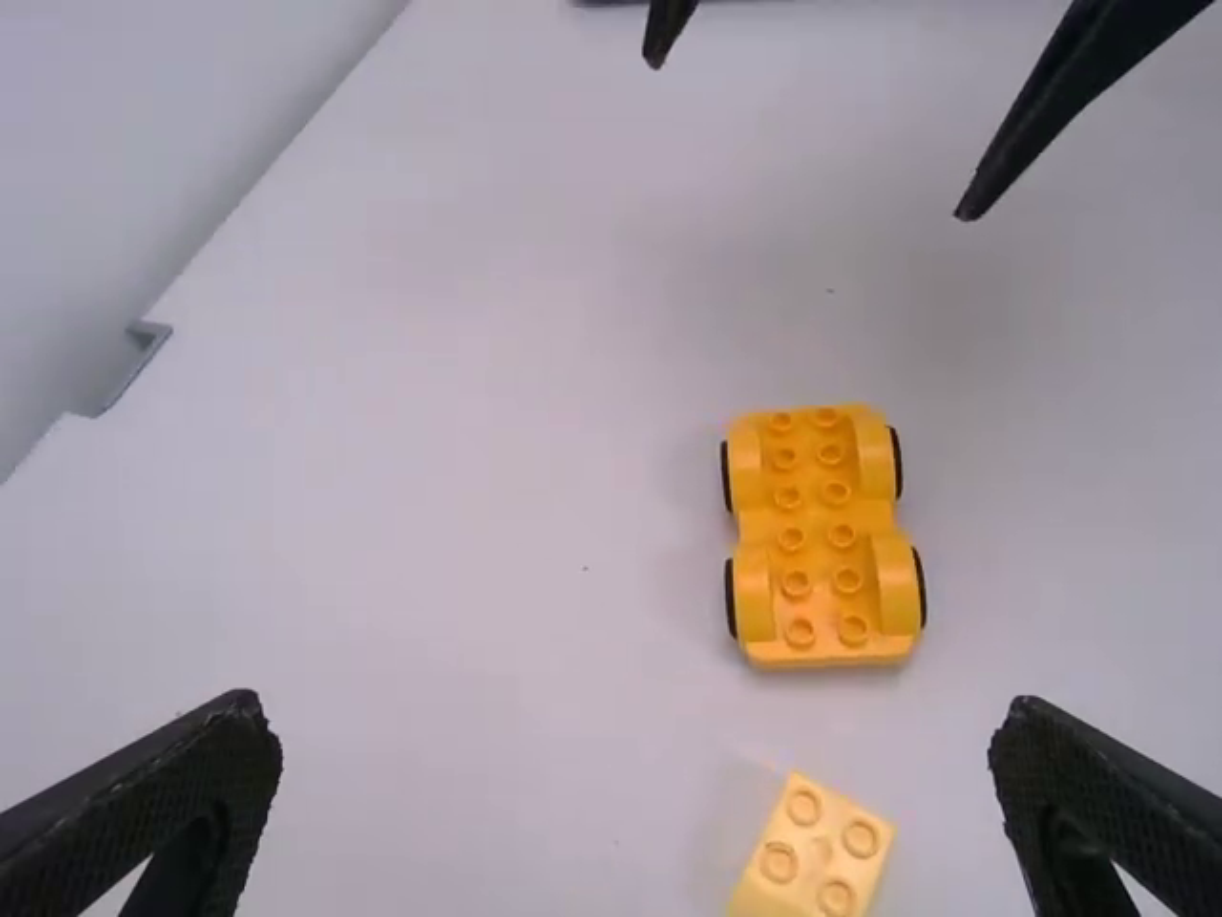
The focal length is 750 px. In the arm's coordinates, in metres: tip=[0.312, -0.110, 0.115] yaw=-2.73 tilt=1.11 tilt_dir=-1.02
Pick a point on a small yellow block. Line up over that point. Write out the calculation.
Small yellow block: at (821, 851)
Going straight down, the gripper lands at: (766, 874)
Gap right in the picture ~ 0.015 m
Gap up in the picture ~ 0.005 m
Picture right, in the arm's axes = (cos(yaw), sin(yaw)) = (cos(-2.73), sin(-2.73)) = (-0.916, -0.400)
Picture up, in the arm's axes = (-sin(yaw), cos(yaw)) = (0.400, -0.916)
Move = gap right * picture right + gap up * picture up = 0.015 * (-0.916, -0.400) + 0.005 * (0.400, -0.916) = (-0.012, -0.011) m
Goal = tip + move = (0.312, -0.110) + (-0.012, -0.011) = (0.300, -0.121) m
Distance to move = sqrt((-0.012)**2 + (-0.011)**2) = 0.016 m
Lined up before the move (within 0.02 m)? 0.016 < 0.02, so yes
